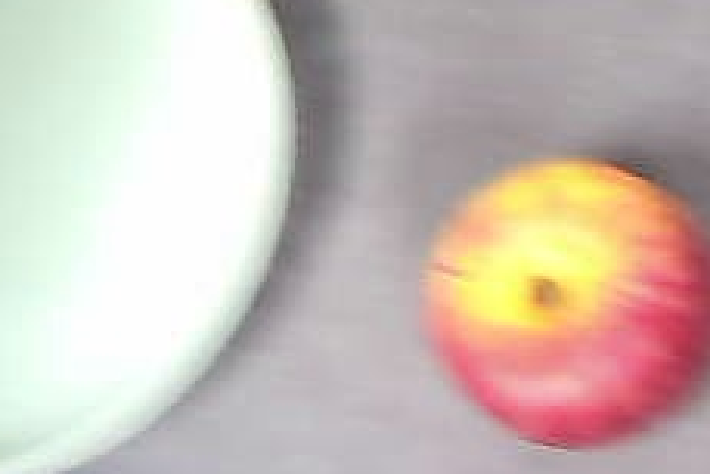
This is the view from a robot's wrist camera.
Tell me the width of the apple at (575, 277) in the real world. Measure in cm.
6.9 cm
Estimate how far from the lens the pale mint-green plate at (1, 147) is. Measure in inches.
17.9 in
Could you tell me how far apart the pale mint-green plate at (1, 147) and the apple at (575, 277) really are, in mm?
221 mm
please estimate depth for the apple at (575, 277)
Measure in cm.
32.8 cm
